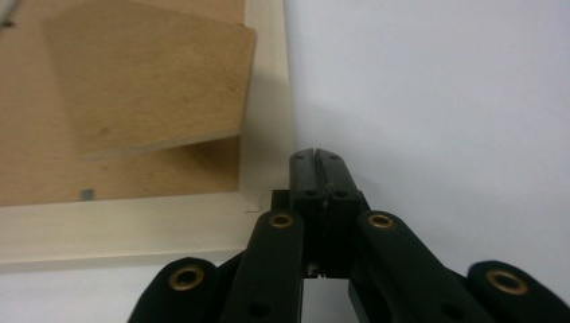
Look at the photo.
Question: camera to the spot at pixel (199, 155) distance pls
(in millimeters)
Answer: 137 mm

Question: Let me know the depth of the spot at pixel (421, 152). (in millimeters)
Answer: 144 mm

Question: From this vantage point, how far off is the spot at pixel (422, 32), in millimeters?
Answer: 187 mm

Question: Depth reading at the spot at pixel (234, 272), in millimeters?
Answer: 66 mm

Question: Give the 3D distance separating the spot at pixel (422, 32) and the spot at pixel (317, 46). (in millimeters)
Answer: 68 mm

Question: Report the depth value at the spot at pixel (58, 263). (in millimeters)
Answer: 106 mm

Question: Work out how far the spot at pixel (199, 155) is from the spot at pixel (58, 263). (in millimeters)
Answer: 66 mm

